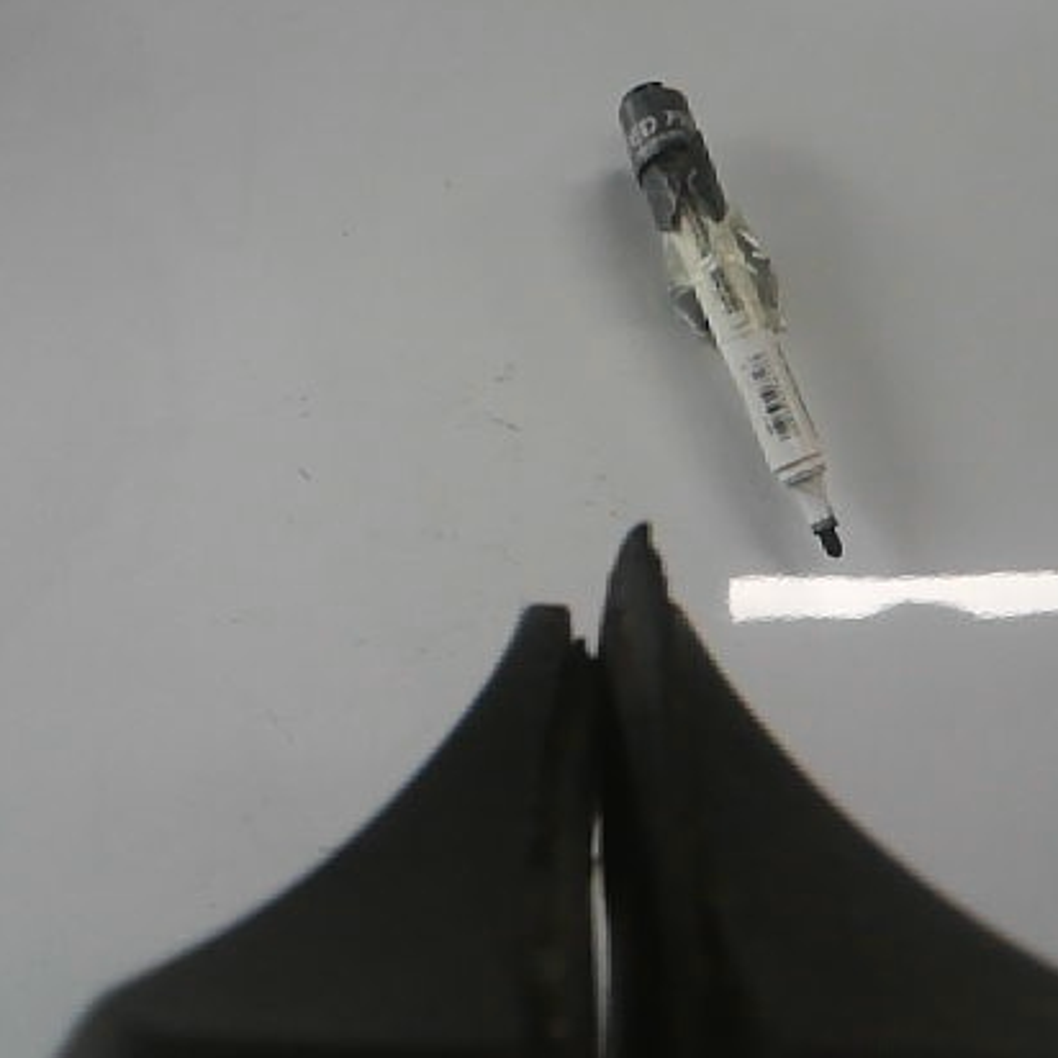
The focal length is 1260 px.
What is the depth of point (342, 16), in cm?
37.9
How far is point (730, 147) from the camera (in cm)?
36.9
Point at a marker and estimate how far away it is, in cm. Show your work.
Location: (722, 283)
Opposite edges: (664, 86), (779, 477)
Size in the image = sqrt((779 - 664)^2 + (477 - 86)^2) = 408 px
Actual size: about 11.0 cm
Depth = focal length * actual size / size in the image = 1260 * 11.0 / 408 = 34.0 cm
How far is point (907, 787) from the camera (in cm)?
32.9
